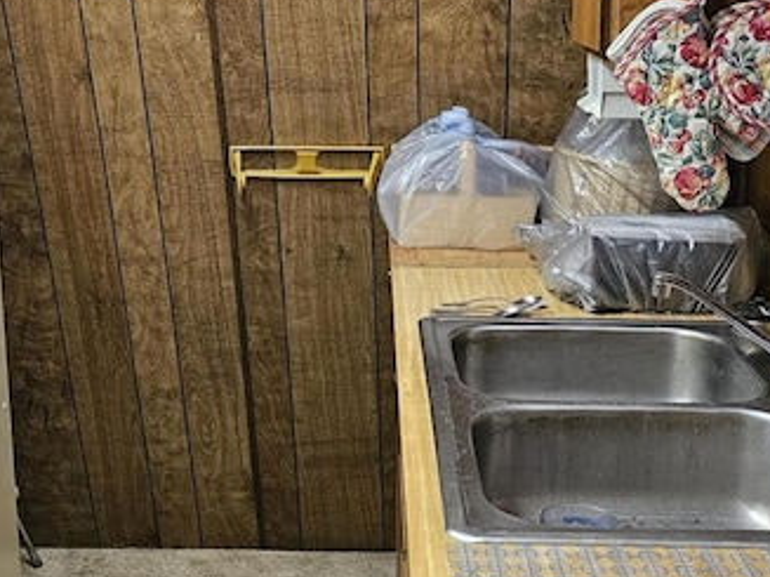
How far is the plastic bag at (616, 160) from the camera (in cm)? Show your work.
Endpoints: (543, 203), (673, 203)
Real span ≈ 25.4 cm
Span in the image = 673 - 543 = 130 px
Focal length ≈ 1200 px
Distance from the camera = focal length × real span / span in the image = 1200 × 25.4 / 130 = 234.5 cm
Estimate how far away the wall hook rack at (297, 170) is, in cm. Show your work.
Endpoints: (228, 169), (381, 169)
Real span ≈ 36.9 cm
Span in the image = 381 - 228 = 153 px
Distance from the camera = focal length × real span / span in the image = 1200 × 36.9 / 153 = 289.4 cm
